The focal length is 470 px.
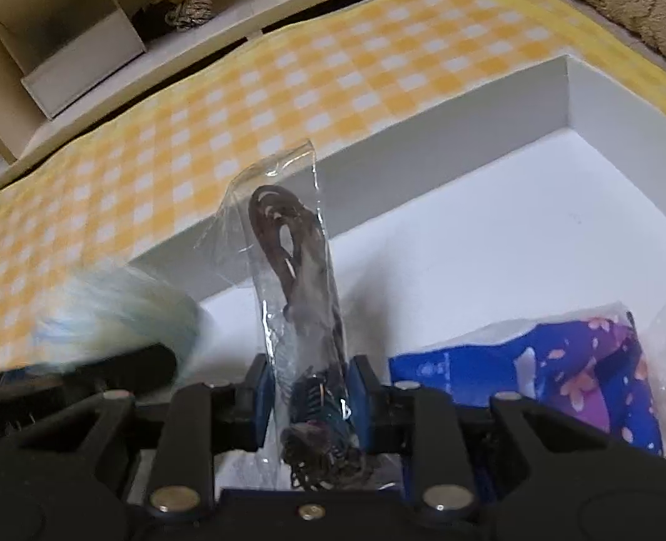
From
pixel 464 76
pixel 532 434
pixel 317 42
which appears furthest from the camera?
pixel 317 42

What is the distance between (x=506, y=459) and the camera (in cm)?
7.4

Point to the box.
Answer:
[431, 122]

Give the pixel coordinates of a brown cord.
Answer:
(297, 272)

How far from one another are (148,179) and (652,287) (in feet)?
1.237

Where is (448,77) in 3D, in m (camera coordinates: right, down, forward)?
(0.087, -0.143, 0.318)

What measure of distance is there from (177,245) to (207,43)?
341 millimetres

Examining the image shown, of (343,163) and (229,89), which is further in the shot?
(229,89)

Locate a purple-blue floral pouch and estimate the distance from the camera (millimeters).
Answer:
(556, 372), 127 millimeters

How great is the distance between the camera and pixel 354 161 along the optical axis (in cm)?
24.2

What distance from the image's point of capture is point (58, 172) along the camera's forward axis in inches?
17.73

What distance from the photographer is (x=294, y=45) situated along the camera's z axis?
0.420 meters

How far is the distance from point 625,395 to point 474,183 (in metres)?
0.157

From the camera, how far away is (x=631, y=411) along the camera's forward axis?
12.4 cm

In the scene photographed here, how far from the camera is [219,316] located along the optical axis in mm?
259

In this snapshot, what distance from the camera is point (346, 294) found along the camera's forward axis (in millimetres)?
240

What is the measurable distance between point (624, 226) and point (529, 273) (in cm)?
5.9

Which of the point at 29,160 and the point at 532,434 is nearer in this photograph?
the point at 532,434

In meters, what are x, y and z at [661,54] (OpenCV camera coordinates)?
(0.259, -0.164, 0.266)

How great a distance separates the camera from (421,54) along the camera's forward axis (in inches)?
13.66
